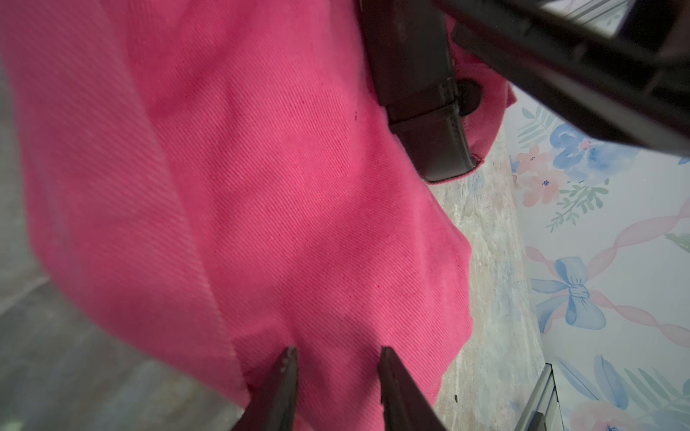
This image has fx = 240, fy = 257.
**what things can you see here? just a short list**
pink fabric, black gripper parts, grey marbled surface, floral patterned surface with ribbons

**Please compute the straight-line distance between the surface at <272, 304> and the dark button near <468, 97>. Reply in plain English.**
Roughly 0.148m in a straight line.

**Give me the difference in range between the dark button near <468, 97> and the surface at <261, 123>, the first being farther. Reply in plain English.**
0.054m.

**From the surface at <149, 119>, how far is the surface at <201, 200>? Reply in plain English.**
Estimated: 0.026m.

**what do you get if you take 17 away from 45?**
28

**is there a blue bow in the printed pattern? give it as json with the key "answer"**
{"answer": "yes"}

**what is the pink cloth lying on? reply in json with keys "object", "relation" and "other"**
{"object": "pink cloth", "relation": "on", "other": "grey marbled surface"}

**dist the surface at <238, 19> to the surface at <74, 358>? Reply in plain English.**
I'd say 0.111m.

